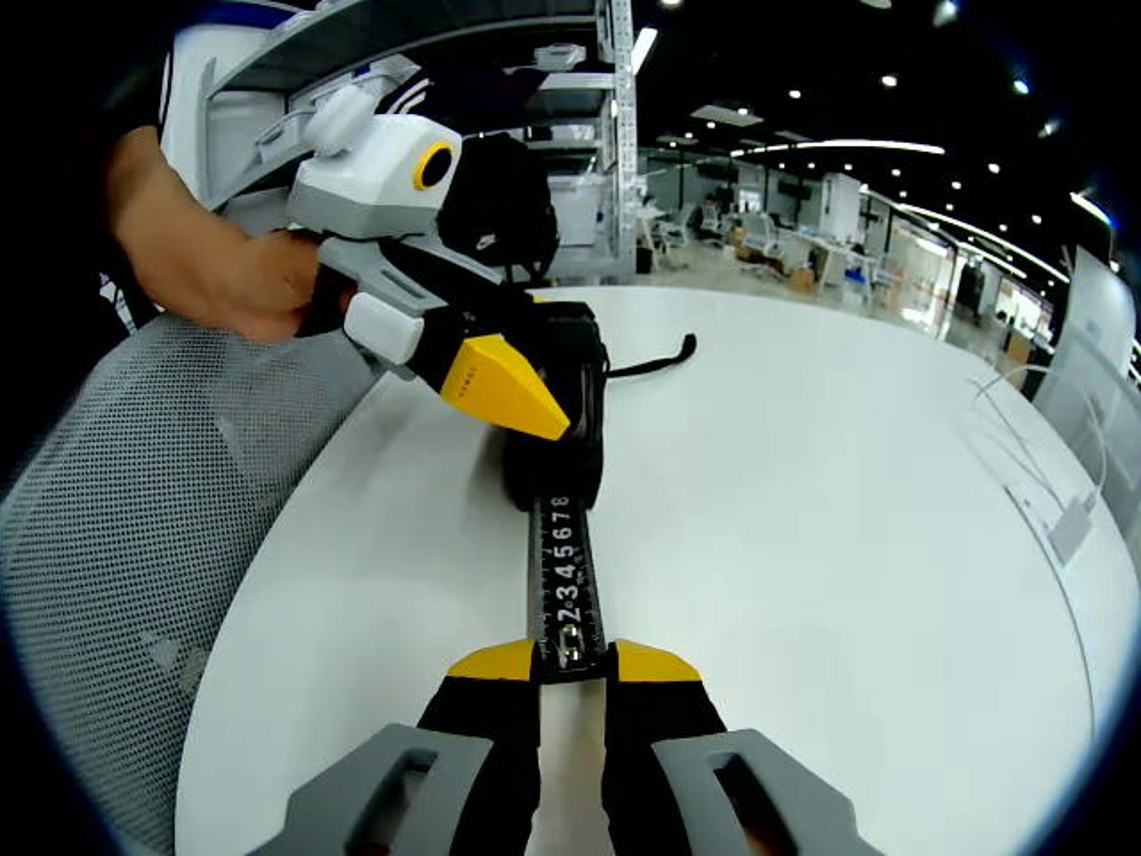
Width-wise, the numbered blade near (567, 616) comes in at 2.3 cm.
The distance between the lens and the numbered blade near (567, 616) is 12.1 cm.
